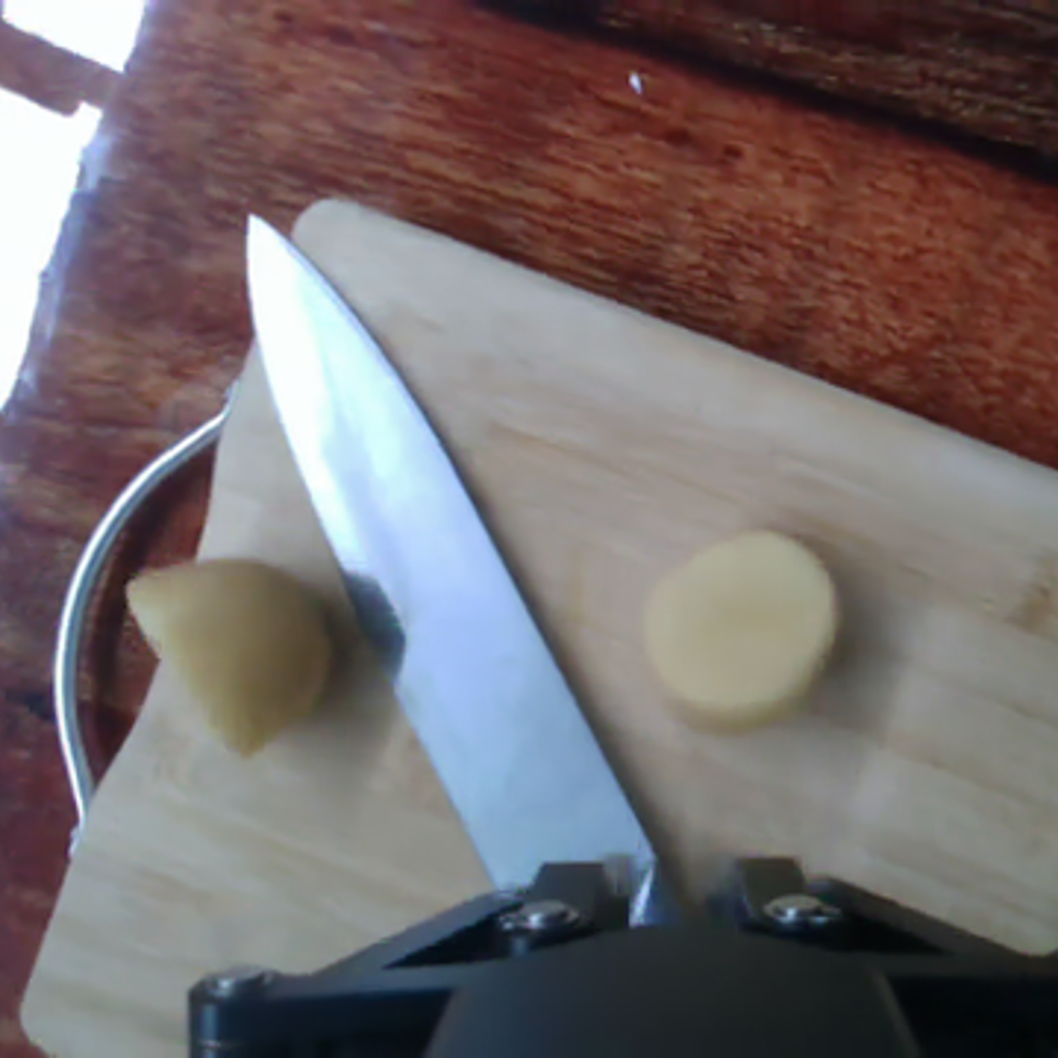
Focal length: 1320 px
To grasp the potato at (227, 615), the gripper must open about 37 millimetres.
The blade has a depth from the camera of 331 millimetres.
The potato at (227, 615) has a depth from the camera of 304 millimetres.
